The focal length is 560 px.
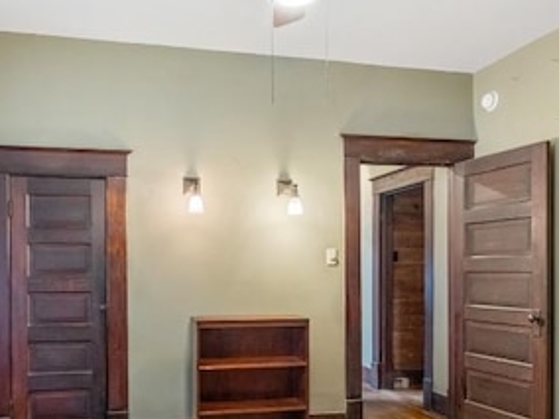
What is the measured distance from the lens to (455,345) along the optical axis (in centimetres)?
459

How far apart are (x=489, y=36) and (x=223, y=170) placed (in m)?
2.06

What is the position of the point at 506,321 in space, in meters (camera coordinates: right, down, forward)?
(1.62, 0.83, 4.17)

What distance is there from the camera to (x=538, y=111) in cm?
420

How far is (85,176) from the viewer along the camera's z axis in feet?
12.5

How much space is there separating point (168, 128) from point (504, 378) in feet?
10.0

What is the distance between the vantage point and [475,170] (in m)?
4.57

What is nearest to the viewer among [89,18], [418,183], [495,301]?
[89,18]

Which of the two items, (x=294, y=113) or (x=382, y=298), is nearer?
(x=294, y=113)

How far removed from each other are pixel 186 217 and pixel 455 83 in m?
2.51

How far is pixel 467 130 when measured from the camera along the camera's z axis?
15.9 ft

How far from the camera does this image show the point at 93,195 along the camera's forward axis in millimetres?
3833

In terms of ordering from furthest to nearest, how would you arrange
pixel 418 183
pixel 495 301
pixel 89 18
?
pixel 418 183, pixel 495 301, pixel 89 18

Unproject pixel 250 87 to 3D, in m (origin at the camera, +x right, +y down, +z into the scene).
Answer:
(-0.24, -0.91, 4.33)

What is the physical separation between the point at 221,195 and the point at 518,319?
230 cm

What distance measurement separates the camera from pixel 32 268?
3.67 m

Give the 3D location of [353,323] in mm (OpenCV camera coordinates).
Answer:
(557, 905, 4371)

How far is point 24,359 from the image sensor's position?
359 cm

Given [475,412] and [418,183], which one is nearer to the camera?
[475,412]

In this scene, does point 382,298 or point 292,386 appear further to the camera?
point 382,298

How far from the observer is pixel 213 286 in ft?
13.4

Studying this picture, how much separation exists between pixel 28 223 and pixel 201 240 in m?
1.22

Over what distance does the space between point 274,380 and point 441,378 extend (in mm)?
1780
